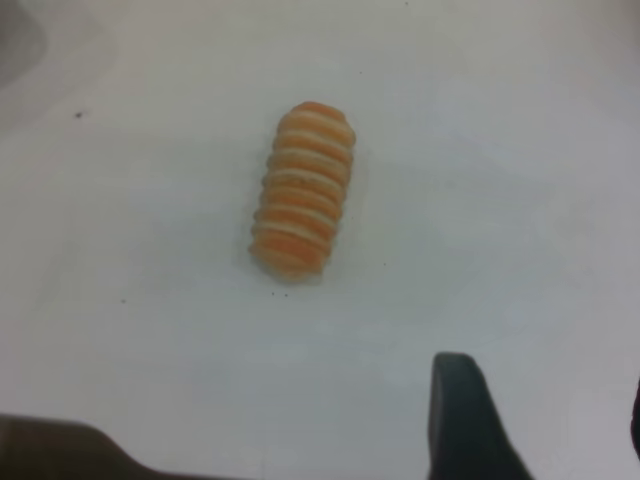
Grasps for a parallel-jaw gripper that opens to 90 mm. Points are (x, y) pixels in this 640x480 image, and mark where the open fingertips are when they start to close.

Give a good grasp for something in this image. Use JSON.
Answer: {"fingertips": [[249, 183], [358, 203]]}

